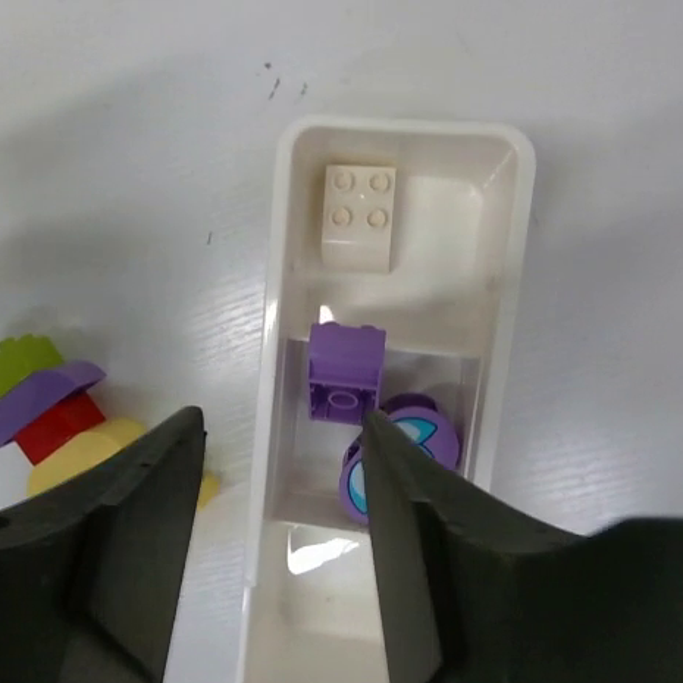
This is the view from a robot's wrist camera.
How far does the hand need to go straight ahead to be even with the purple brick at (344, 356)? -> Approximately 0.071 meters
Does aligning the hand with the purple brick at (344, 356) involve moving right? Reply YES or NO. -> YES
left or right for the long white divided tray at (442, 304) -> Right
